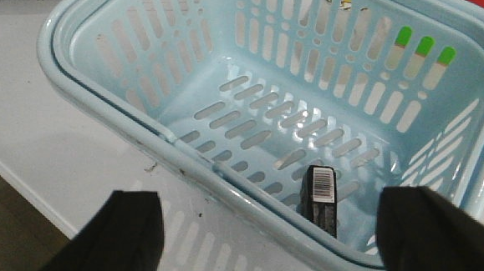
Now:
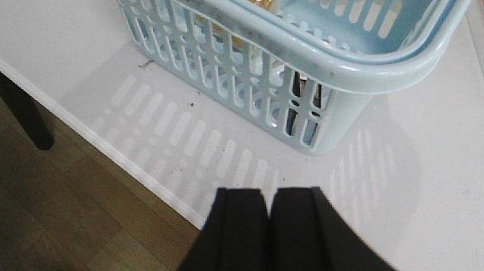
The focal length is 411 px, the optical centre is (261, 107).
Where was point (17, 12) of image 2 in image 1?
[22, 112]
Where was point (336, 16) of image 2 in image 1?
[350, 106]
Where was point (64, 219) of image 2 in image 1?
hidden
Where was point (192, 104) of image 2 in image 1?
[200, 214]
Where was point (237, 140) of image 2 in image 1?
[248, 256]
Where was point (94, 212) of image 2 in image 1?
hidden
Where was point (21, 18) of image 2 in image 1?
[26, 118]
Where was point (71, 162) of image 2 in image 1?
hidden
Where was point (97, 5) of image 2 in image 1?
hidden
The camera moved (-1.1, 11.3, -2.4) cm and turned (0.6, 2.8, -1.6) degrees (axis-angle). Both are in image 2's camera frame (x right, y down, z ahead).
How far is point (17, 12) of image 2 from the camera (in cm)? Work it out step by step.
Same point in image 1: (22, 112)
Lens distortion: small
Without the rotation = (22, 112) rotated by (-0.6, -2.8, 1.6) degrees = (-6, 109)
Disparity in y = 109 − 12 = 97 px
Pixels from centre = 109 − 107 = 2 px
Depth = (focal length × move down − pixels from centre × move ahead) ÷ disparity = (411 × 11.3 − 2 × (-2.4)) ÷ 97 = (4644.3 − (-4.8)) ÷ 97 = 4649.1 ÷ 97 = 47.9 cm
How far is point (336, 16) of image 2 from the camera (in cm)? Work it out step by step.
Same point in image 1: (350, 106)
Lens distortion: small
Without the rotation = (350, 106) rotated by (-0.6, -2.8, 1.6) degrees = (329, 112)
Disparity in y = 112 − 16 = 96 px
Pixels from centre = 112 − 107 = 5 px
Depth = (focal length × move down − pixels from centre × move ahead) ÷ disparity = (411 × 11.3 − 5 × (-2.4)) ÷ 96 = (4644.3 − (-12)) ÷ 96 = 4656.3 ÷ 96 = 48.5 cm
